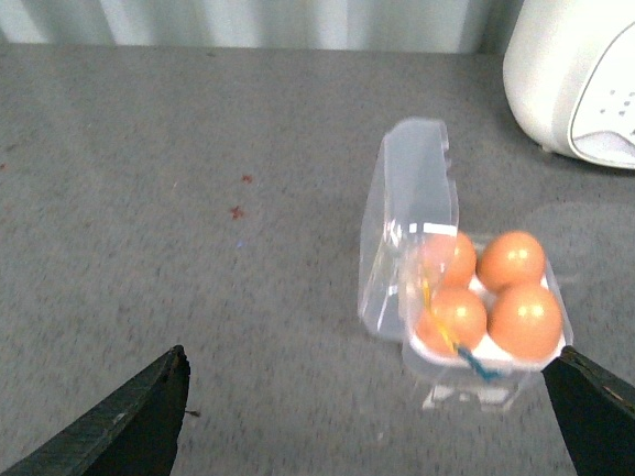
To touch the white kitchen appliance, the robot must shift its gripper 0.203 metres right, 0.037 metres up and 0.305 metres forward.
